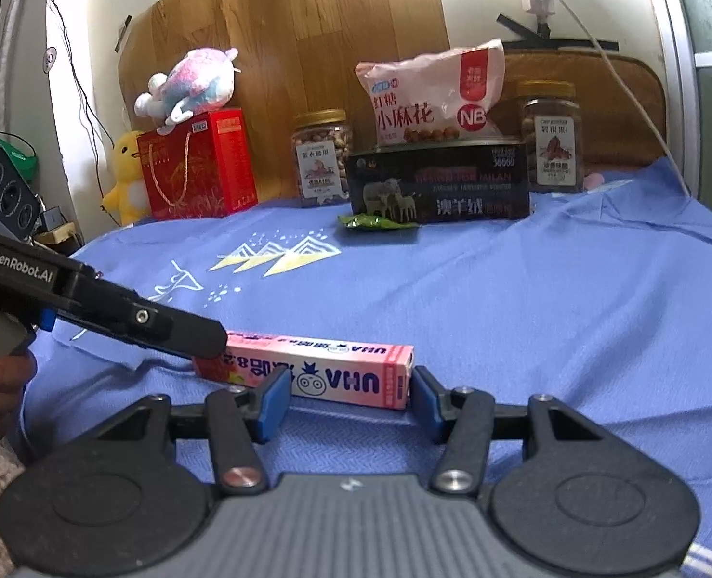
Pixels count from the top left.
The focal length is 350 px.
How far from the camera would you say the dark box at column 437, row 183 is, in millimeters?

359 millimeters

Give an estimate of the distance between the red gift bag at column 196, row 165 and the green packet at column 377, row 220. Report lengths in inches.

15.3 inches

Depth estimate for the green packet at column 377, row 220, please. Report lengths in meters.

0.361 meters

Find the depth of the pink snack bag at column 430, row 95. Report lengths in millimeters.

462 millimeters

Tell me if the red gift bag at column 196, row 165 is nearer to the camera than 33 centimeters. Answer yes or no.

no

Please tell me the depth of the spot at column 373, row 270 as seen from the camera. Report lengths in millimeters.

288 millimeters

